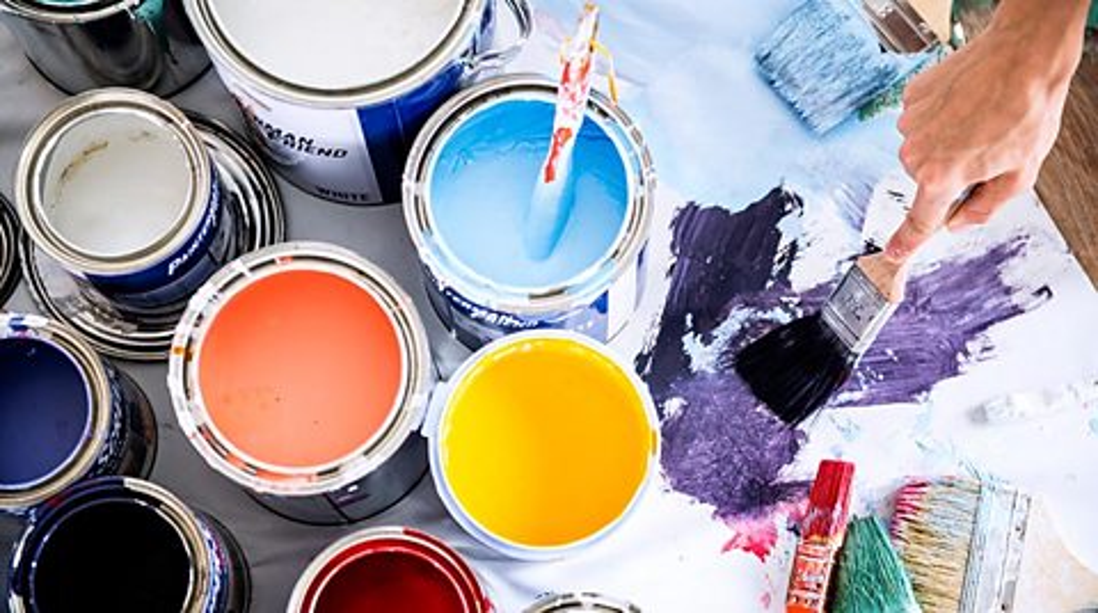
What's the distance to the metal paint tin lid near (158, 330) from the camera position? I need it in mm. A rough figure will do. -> roughly 1145 millimetres
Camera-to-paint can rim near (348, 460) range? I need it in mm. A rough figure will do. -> roughly 1061 millimetres
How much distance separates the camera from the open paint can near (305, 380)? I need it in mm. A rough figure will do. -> roughly 1093 millimetres
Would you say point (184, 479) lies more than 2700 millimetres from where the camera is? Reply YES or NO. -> NO
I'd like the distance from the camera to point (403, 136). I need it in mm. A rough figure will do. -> roughly 1104 millimetres
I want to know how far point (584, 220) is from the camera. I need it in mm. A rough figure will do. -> roughly 1113 millimetres
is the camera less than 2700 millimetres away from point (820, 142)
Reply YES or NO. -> YES
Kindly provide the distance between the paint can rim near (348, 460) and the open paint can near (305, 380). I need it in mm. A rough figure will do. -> roughly 51 millimetres
